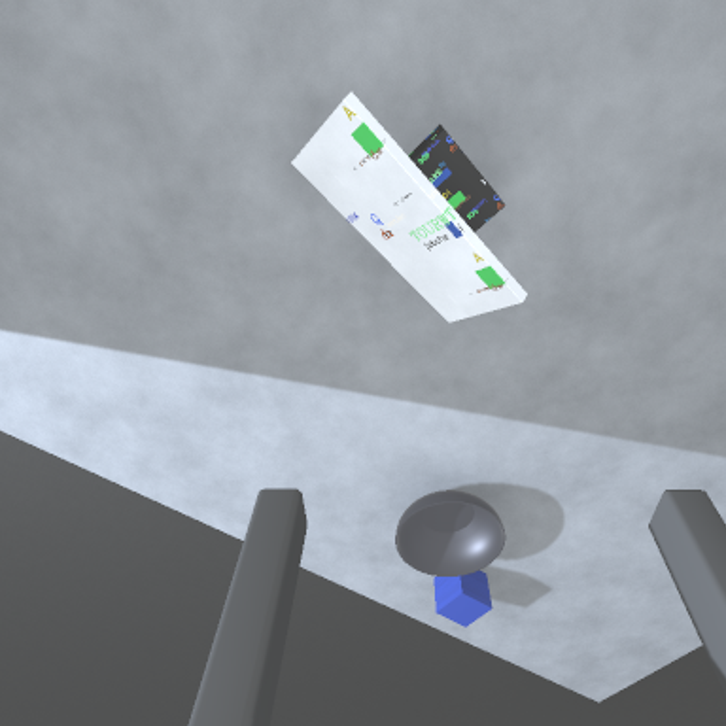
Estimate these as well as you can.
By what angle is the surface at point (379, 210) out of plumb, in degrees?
48
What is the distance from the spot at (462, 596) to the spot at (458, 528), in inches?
3
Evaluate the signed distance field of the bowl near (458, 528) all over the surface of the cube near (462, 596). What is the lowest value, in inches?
1
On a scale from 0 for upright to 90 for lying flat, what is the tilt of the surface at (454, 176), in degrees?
90
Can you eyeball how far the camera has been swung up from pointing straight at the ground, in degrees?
31
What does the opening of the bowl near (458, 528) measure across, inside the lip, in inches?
4
